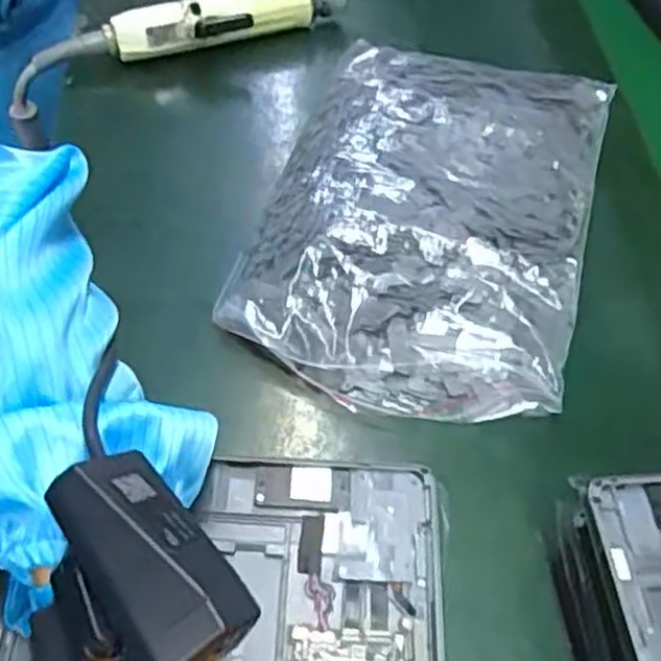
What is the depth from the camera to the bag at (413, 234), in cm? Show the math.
Opposite edges: (439, 55), (378, 415)
Physical size parallel to the image plane: about 21.7 cm
Apparent size = sqrt((439 - 378)^2 + (415 - 55)^2) = 365 px
Focal length: about 740 px
Depth = focal length * physical size / apparent size = 740 * 21.7 / 365 = 44.0 cm
